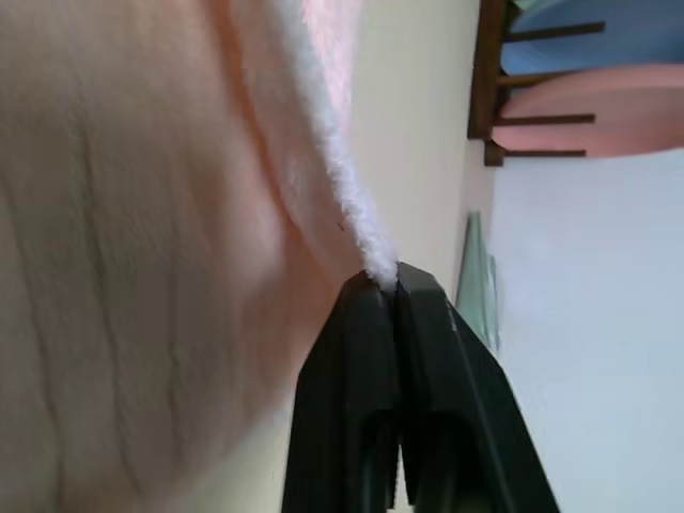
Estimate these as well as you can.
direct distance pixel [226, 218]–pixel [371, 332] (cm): 3.8
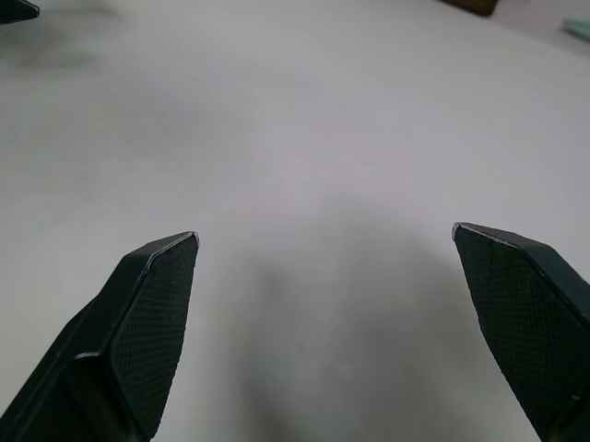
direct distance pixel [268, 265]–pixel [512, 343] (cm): 8.9
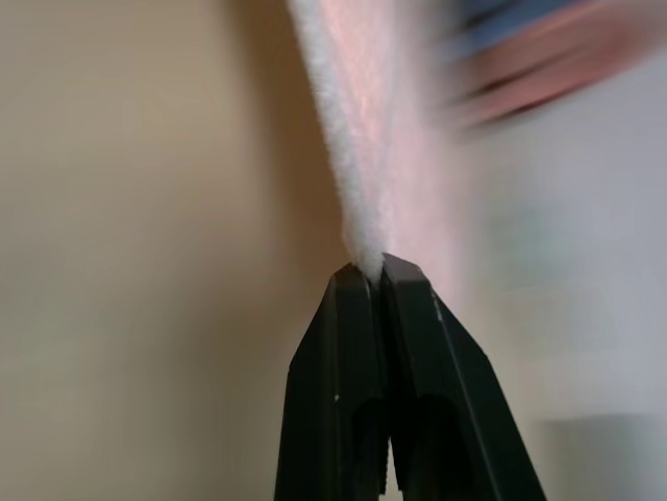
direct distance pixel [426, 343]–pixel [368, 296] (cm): 1.5
